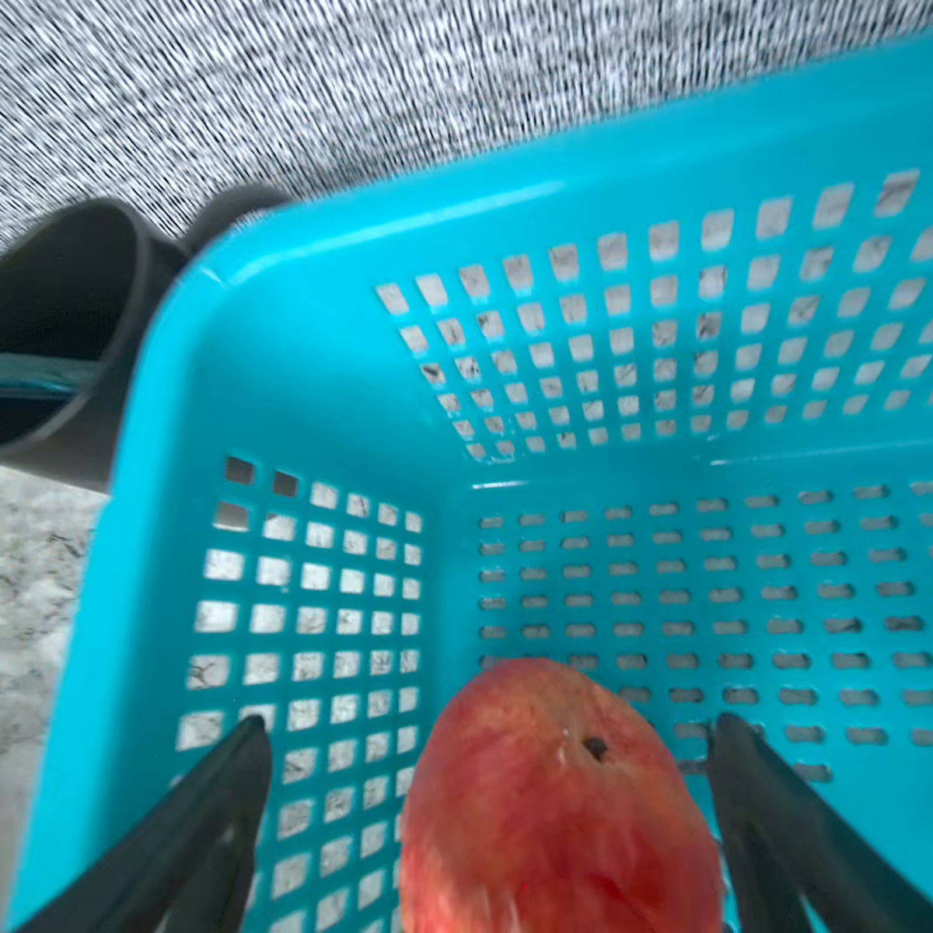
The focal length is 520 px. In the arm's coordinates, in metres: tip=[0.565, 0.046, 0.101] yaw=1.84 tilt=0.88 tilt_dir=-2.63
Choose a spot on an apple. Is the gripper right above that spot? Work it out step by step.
Apple: pixel (560, 798)
Going straight down, the gripper lands at: (509, 743)
Error right in the picture ≈ 0.010 m
Error up in the picture ≈ -0.008 m
Picture right, in the arm's axes = (cos(yaw), sin(yaw)) = (cos(1.84), sin(1.84)) = (-0.266, 0.964)
Picture up, in the arm's axes = (-sin(yaw), cos(yaw)) = (-0.964, -0.266)
Move = error right × picture right + error up × picture up = 0.010 × (-0.266, 0.964) + (-0.008) × (-0.964, -0.266) = (0.005, 0.012) m
Target = tip + move = (0.565, 0.046) + (0.005, 0.012) = (0.570, 0.058) m
Distance to move = √(0.005² + 0.012²) = 0.013 m
Lined up (within 0.02 m)? 0.013 < 0.02, so yes
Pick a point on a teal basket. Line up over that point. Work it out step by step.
Teal basket: pixel (328, 233)
Going straight down, the gripper lands at: (509, 743)
Error right in the picture ≈ -0.030 m
Error up in the picture ≈ 0.093 m
Picture right, in the arm's axes = (cos(yaw), sin(yaw)) = (cos(1.84), sin(1.84)) = (-0.266, 0.964)
Picture up, in the arm's axes = (-sin(yaw), cos(yaw)) = (-0.964, -0.266)
Move = error right × picture right + error up × picture up = -0.030 × (-0.266, 0.964) + 0.093 × (-0.964, -0.266) = (-0.082, -0.054) m
Target = tip + move = (0.565, 0.046) + (-0.082, -0.054) = (0.483, -0.008) m
Distance to move = √((-0.082)² + (-0.054)²) = 0.098 m
Lined up to begin with (within 0.02 m)? 0.098 ≥ 0.02, so no
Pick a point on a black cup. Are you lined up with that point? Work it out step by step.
Black cup: pixel (63, 325)
Going straight down, the gripper lands at: (509, 743)
Error right in the picture ≈ -0.157 m
Error up in the picture ≈ 0.115 m
Picture right, in the arm's axes = (cos(yaw), sin(yaw)) = (cos(1.84), sin(1.84)) = (-0.266, 0.964)
Picture up, in the arm's axes = (-sin(yaw), cos(yaw)) = (-0.964, -0.266)
Move = error right × picture right + error up × picture up = -0.157 × (-0.266, 0.964) + 0.115 × (-0.964, -0.266) = (-0.069, -0.182) m
Target = tip + move = (0.565, 0.046) + (-0.069, -0.182) = (0.496, -0.136) m
Distance to move = √((-0.069)² + (-0.182)²) = 0.195 m
Lined up (within 0.02 m)? 0.195 ≥ 0.02, so no
